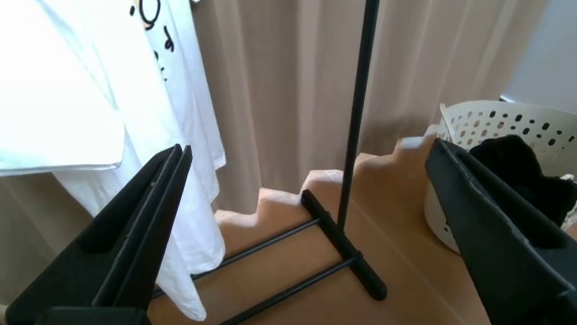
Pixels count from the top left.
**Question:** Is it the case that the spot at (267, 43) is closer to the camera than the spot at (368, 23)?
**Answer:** no

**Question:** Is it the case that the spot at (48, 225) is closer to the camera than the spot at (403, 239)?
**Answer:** yes

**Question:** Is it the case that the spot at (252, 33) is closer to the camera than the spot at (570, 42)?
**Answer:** yes

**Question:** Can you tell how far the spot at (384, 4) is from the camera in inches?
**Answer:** around 32.1 inches

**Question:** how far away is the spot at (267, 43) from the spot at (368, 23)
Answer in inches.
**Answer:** around 10.7 inches

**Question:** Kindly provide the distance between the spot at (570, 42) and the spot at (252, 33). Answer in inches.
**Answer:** around 44.0 inches

